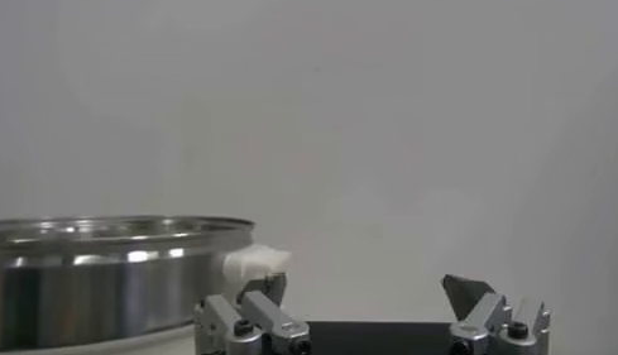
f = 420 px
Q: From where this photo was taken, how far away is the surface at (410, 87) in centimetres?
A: About 59.3 centimetres
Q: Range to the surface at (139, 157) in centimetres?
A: About 66.6 centimetres
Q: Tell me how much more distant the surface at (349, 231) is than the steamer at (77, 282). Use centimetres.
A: About 35.5 centimetres
